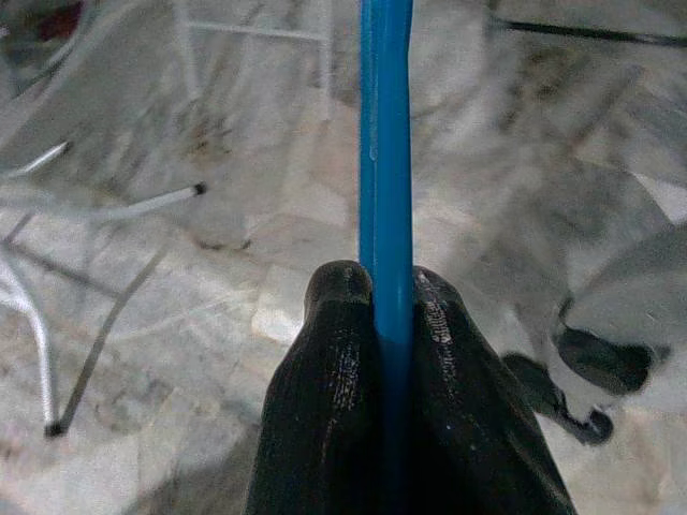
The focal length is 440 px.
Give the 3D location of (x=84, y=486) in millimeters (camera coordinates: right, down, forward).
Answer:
(-466, 411, 765)

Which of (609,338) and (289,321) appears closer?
(609,338)

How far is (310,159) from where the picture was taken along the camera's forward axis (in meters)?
1.000

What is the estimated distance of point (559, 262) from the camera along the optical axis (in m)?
0.800

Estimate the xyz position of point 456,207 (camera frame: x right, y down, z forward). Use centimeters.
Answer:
(22.5, -9.8, 88.8)

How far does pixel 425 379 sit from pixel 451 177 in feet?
2.977

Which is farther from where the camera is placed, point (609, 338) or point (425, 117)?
point (425, 117)

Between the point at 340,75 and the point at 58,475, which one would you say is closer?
the point at 58,475

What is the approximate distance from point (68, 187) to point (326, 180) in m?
0.681

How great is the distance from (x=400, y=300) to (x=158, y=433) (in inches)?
33.77

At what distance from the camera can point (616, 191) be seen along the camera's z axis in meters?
0.844

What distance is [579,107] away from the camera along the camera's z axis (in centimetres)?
93.5

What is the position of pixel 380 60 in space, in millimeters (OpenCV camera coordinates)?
(7, -38, 84)

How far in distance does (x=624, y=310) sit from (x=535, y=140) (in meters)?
0.688

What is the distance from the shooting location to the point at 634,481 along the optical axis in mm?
646

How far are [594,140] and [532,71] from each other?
233mm

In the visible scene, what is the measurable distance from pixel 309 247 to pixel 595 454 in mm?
610

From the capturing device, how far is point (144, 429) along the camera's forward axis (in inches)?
31.16

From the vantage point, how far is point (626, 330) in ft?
1.132

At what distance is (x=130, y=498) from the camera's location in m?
0.745

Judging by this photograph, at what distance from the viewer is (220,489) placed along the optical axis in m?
0.726

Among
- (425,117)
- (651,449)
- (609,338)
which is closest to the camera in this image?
(609,338)

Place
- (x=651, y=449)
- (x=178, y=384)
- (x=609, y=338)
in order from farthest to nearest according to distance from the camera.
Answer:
1. (x=178, y=384)
2. (x=651, y=449)
3. (x=609, y=338)
